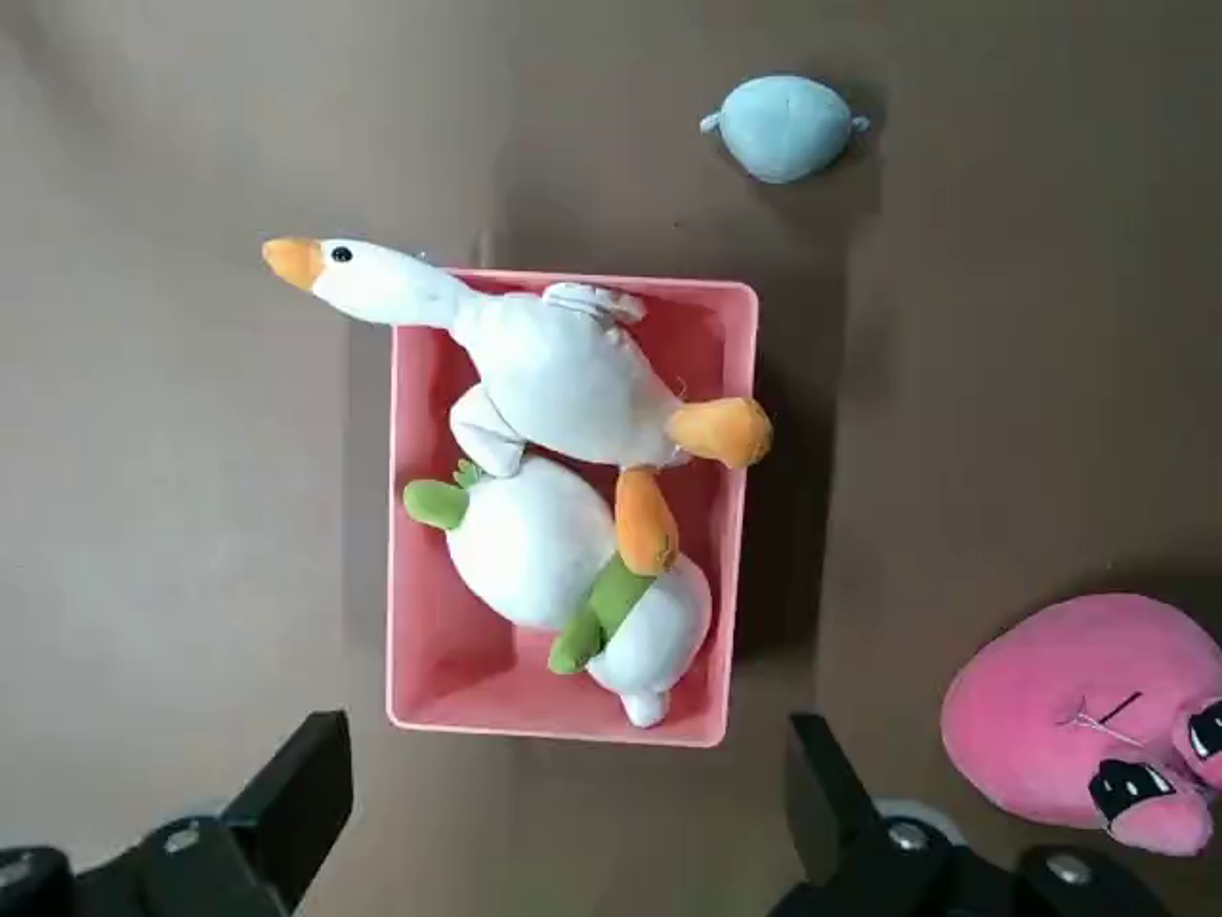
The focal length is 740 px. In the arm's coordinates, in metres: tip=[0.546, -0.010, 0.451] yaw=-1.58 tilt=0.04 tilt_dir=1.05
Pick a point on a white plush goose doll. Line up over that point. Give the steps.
White plush goose doll: pixel (569, 386)
Going straight down, the gripper lands at: (622, 489)
Offset right in the picture ≈ -0.033 m
Offset up in the picture ≈ 0.072 m
Picture right, in the arm's axes = (cos(yaw), sin(yaw)) = (cos(-1.58), sin(-1.58)) = (-0.009, -1.000)
Picture up, in the arm's axes = (-sin(yaw), cos(yaw)) = (1.000, -0.009)
Move = offset right · picture right + offset up · picture up = -0.033 · (-0.009, -1.000) + 0.072 · (1.000, -0.009) = (0.072, 0.032) m
Target = tip + move = (0.546, -0.010) + (0.072, 0.032) = (0.618, 0.022) m
Distance to move = √(0.072² + 0.032²) = 0.079 m
Already lined up (within 0.02 m)? 0.079 ≥ 0.02, so no
